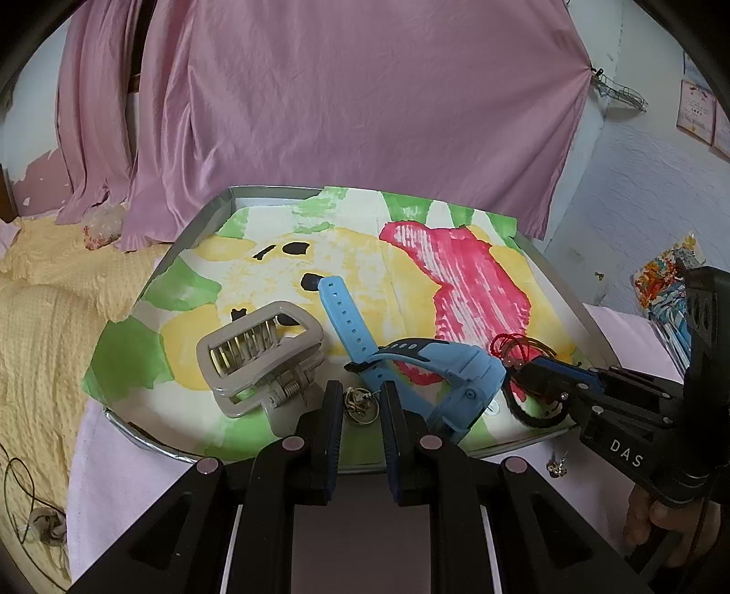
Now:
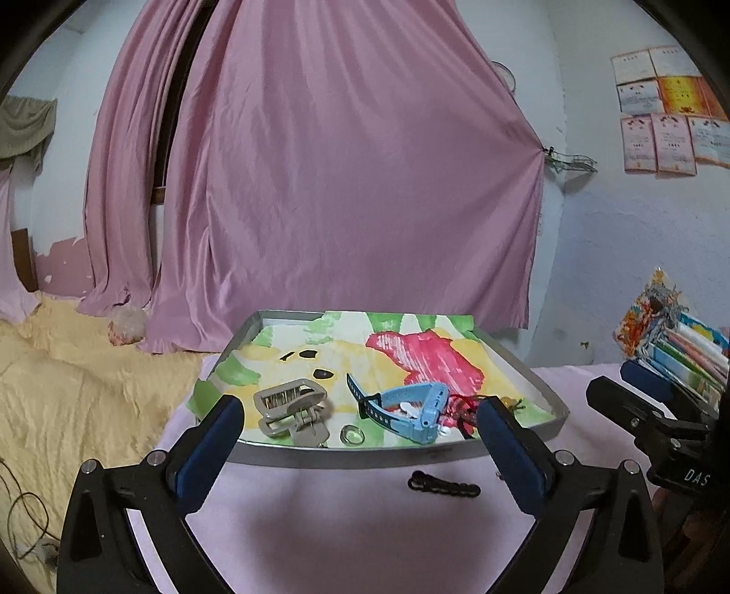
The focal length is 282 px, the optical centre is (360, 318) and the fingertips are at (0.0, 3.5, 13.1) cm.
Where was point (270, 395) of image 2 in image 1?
[225, 339]
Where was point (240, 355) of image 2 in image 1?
[194, 256]
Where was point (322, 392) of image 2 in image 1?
[314, 340]
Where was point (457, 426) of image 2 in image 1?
[502, 387]
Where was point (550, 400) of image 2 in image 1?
[606, 356]
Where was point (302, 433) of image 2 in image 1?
[284, 411]
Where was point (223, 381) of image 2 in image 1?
[159, 308]
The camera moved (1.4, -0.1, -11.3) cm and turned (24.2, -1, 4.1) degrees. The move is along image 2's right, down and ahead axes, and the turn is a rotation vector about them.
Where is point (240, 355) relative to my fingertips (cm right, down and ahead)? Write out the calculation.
Same point in image 1: (194, 256)
Lens distortion: too large to triangulate
Estimated depth ≈ 30.2 cm
Right of the camera ≈ -13.9 cm
Down from the camera ≈ 4.3 cm
From the fingertips = (right, down, depth) - fingertips = (-13.9, 4.3, 30.2) - (0.0, 3.5, 13.1) = (-13.9, 0.8, 17.1) cm
Is that point where the fingertips would close? no
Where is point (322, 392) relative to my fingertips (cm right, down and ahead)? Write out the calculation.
Same point in image 1: (314, 340)
Lens distortion: small
With the camera's turn undone = (314, 340) rotated by (-24.2, 1, -4.1) degrees = (320, 476)
Disparity in y = 476 - 392 = 84 px
Pixels from centre = 476 - 318 = 158 px
Depth = (focal length · move down - pixels from centre · move ahead) / disparity = (282 · (-0.1) - 158 · (-11.3)) / 84 = (-28.2 - (-1785.4)) / 84 = 1757.2 / 84 = 20.9 cm
Right of the camera ≈ -3.0 cm
Down from the camera ≈ 5.7 cm
From the fingertips = (right, down, depth) - fingertips = (-3.0, 5.7, 20.9) - (0.0, 3.5, 13.1) = (-3.0, 2.2, 7.8) cm
Is that point where the fingertips would close? no
